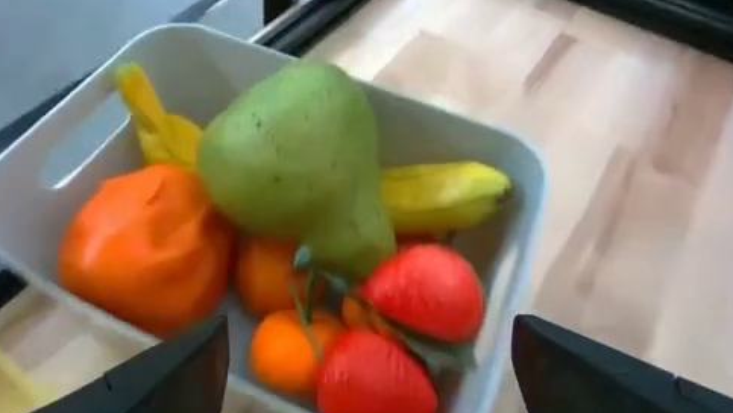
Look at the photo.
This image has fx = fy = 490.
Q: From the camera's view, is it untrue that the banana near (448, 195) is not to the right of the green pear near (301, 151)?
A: yes
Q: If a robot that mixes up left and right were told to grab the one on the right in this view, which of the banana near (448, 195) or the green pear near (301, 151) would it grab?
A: the green pear
